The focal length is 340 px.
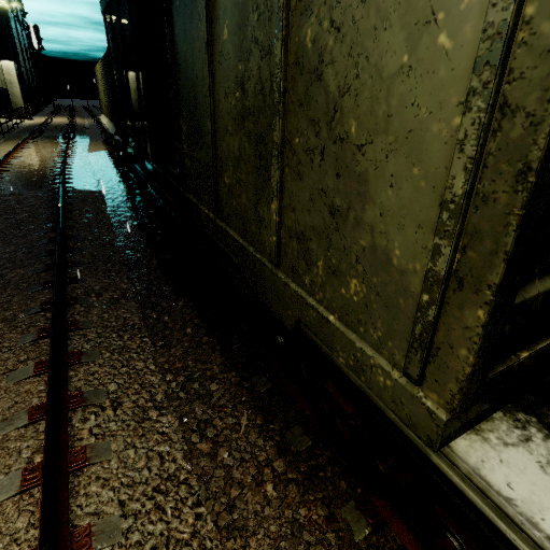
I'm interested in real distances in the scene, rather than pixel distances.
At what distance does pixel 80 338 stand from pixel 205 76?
11.3 feet

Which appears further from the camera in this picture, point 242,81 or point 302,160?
point 242,81

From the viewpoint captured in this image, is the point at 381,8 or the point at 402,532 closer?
the point at 381,8

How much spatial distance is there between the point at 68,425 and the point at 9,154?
16.9m

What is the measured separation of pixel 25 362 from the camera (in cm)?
412

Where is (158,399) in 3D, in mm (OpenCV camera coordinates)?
(-1208, 1303, 3775)

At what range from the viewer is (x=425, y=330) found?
1399 millimetres

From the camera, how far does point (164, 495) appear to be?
9.46 ft

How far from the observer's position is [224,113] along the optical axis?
297cm

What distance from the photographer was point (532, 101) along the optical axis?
919 mm

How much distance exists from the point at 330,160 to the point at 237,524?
2.71 metres

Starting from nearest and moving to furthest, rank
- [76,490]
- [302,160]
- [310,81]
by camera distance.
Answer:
[310,81], [302,160], [76,490]

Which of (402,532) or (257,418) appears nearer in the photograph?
(402,532)

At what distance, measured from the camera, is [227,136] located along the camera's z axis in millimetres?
3003

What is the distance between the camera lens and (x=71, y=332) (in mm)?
4606

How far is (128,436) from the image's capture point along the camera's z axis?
10.9ft

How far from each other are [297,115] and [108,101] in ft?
52.2

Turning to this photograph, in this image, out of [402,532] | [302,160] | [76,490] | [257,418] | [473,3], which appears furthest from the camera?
[257,418]

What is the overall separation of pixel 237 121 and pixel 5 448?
342 cm

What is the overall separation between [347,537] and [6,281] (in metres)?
6.06

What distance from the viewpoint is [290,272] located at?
8.07ft

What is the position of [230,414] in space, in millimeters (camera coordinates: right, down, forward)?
(-423, 1380, 3529)

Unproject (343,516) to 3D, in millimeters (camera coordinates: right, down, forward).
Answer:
(532, 1814, 2674)
